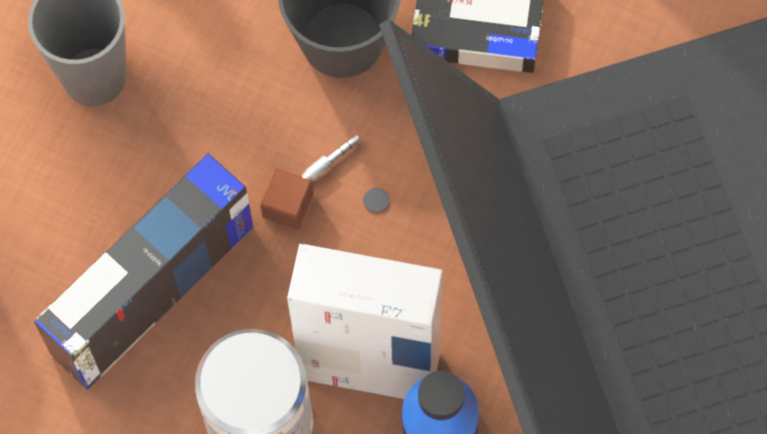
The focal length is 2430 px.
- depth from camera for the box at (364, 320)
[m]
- Around 1.56 meters.
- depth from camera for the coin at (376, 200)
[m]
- Around 1.76 meters.
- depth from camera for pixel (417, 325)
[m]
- Around 1.54 meters.
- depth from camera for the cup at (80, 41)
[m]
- Around 1.79 meters.
